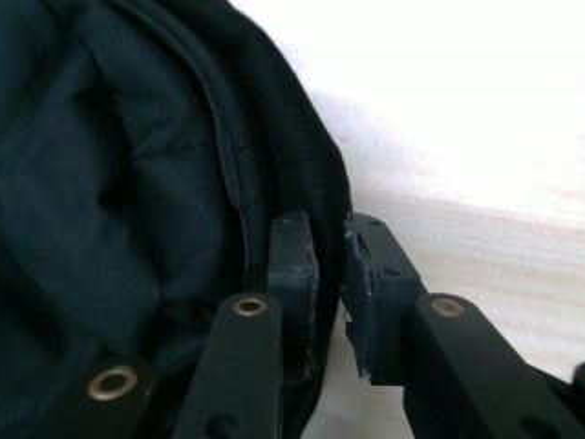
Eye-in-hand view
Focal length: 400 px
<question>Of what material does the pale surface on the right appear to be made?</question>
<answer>It appears to be made of wood.</answer>
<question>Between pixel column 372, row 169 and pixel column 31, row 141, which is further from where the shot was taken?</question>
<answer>pixel column 372, row 169</answer>
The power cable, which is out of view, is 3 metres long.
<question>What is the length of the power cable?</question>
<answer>The power cable is 3 metres long.</answer>
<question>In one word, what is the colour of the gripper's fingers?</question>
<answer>Black</answer>
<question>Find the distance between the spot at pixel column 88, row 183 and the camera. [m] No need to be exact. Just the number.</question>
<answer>0.09</answer>
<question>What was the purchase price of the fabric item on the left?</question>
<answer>The photo cannot tell.</answer>
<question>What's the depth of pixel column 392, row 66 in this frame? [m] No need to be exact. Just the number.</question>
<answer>0.16</answer>
